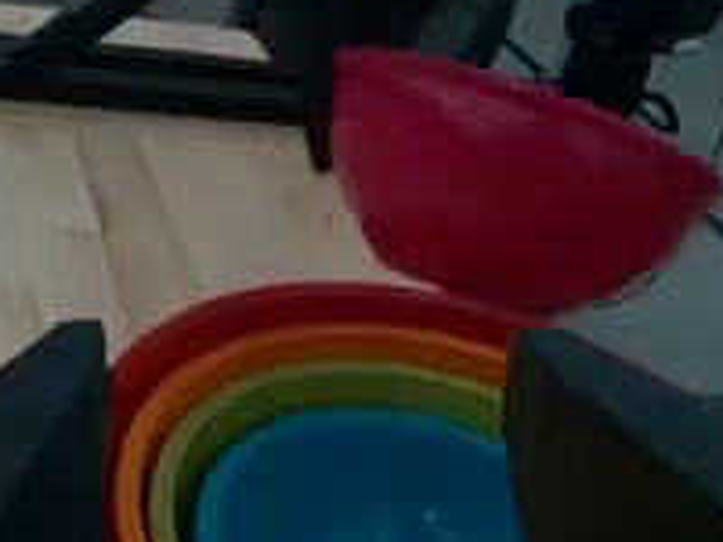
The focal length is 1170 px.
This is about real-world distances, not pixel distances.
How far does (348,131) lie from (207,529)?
127 mm

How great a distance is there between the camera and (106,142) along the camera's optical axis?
74.2 centimetres

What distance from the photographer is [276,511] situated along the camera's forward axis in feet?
1.294

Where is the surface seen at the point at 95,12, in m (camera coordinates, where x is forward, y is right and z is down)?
(0.778, -0.183, -0.177)

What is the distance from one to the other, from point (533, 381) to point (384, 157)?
0.224m

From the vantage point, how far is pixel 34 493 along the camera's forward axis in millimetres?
73

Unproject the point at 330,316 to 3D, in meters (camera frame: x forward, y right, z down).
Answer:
(0.442, -0.013, 0.016)

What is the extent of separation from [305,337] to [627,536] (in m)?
0.342

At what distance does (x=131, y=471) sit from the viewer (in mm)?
346

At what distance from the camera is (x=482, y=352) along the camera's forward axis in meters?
0.451

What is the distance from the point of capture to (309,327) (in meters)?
0.435

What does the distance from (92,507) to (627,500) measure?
1.59 inches

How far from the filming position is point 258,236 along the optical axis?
69.4 cm

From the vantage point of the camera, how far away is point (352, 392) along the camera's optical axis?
43.3 cm

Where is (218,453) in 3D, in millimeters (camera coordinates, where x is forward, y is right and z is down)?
(387, -48, 60)

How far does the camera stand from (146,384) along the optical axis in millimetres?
383
